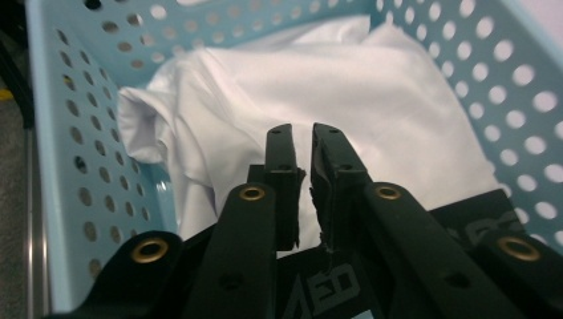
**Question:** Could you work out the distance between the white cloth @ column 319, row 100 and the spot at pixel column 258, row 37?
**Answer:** 3.4 inches

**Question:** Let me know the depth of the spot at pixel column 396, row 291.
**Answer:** 2.3 inches

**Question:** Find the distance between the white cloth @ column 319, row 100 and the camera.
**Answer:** 9.0 inches

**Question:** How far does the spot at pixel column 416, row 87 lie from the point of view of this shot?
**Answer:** 9.0 inches

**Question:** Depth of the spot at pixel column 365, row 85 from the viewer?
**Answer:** 9.0 inches

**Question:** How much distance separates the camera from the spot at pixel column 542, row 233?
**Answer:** 7.4 inches

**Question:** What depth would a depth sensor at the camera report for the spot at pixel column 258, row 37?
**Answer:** 10.2 inches

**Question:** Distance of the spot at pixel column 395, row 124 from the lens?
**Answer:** 8.9 inches

